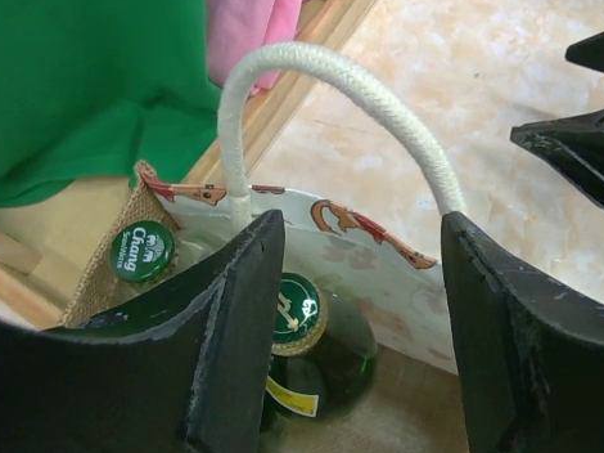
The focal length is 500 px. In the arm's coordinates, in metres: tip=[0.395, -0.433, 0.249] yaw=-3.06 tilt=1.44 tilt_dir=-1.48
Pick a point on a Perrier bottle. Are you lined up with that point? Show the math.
Perrier bottle: at (323, 362)
Where the gripper would land, going straight down: (388, 366)
Gap right in the picture ≈ -0.026 m
Gap up in the picture ≈ -0.019 m
Picture right, in the arm's axes = (cos(yaw), sin(yaw)) = (cos(-3.06), sin(-3.06)) = (-0.997, -0.082)
Picture up, in the arm's axes = (-sin(yaw), cos(yaw)) = (0.082, -0.997)
Move = gap right · picture right + gap up · picture up = -0.026 · (-0.997, -0.082) + (-0.019) · (0.082, -0.997) = (0.024, 0.021) m
Target = tip + move = (0.395, -0.433) + (0.024, 0.021) = (0.419, -0.412) m
Length of the move = √(0.024² + 0.021²) = 0.032 m
Lined up (within 0.02 m)? 0.032 ≥ 0.02, so no
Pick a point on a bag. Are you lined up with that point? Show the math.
Bag: at (337, 246)
Where the gripper would land, going straight down: (388, 366)
Gap right in the picture ≈ -0.022 m
Gap up in the picture ≈ 0.040 m
Picture right, in the arm's axes = (cos(yaw), sin(yaw)) = (cos(-3.06), sin(-3.06)) = (-0.997, -0.082)
Picture up, in the arm's axes = (-sin(yaw), cos(yaw)) = (0.082, -0.997)
Move = gap right · picture right + gap up · picture up = -0.022 · (-0.997, -0.082) + 0.040 · (0.082, -0.997) = (0.025, -0.038) m
Target = tip + move = (0.395, -0.433) + (0.025, -0.038) = (0.420, -0.471) m
Length of the move = √(0.025² + (-0.038)²) = 0.045 m
Lined up (within 0.02 m)? 0.045 ≥ 0.02, so no
